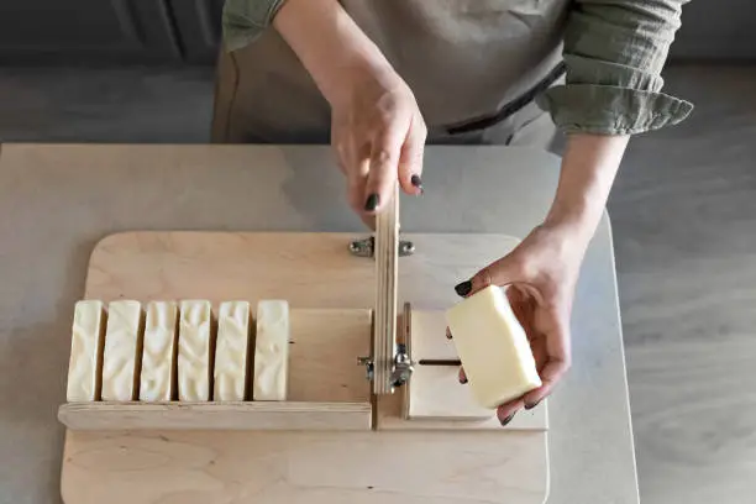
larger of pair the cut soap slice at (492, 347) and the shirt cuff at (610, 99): the shirt cuff
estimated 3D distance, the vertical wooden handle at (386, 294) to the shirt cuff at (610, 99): 26.8cm
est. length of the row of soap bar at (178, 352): 17.7cm
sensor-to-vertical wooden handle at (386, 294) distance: 101.6cm
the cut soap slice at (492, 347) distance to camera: 102.7cm
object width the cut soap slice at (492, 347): 5.5cm
